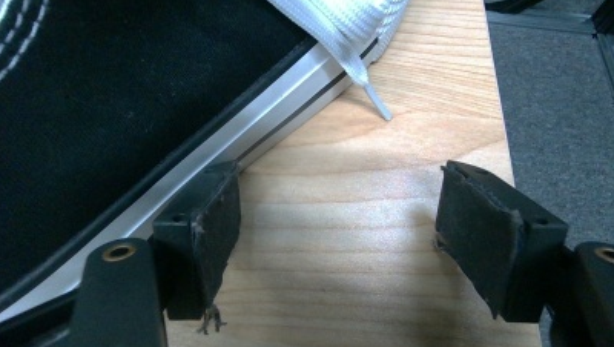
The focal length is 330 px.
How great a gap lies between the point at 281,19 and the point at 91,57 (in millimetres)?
50

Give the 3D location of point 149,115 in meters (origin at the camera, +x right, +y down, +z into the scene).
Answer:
(-0.038, -0.014, 0.081)

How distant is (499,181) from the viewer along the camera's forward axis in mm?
79

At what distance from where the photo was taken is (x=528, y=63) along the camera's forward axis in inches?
38.45

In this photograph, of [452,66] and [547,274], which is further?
[452,66]

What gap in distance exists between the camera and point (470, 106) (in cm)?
13.0

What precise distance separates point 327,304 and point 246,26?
0.081 m

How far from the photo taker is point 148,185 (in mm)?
88

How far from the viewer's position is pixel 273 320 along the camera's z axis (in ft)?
0.312

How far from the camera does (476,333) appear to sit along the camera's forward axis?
0.093 meters

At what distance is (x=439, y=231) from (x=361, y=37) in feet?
0.223

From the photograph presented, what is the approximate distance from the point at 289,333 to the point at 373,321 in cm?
2.4

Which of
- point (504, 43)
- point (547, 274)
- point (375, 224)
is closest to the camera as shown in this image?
point (547, 274)

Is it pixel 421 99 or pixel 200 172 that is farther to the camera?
pixel 421 99

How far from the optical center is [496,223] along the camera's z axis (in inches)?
2.70

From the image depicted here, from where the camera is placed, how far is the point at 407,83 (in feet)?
0.446

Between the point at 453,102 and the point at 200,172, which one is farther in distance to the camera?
the point at 453,102

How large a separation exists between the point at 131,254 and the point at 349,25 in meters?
0.088

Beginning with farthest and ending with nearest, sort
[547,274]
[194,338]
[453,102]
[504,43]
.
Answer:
[504,43], [453,102], [194,338], [547,274]

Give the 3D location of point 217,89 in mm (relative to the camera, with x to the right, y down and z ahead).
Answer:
(-24, -23, 89)

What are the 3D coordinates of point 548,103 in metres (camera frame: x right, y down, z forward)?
(0.663, -0.192, 0.907)

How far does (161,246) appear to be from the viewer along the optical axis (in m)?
0.065

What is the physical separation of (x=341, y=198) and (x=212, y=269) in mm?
54
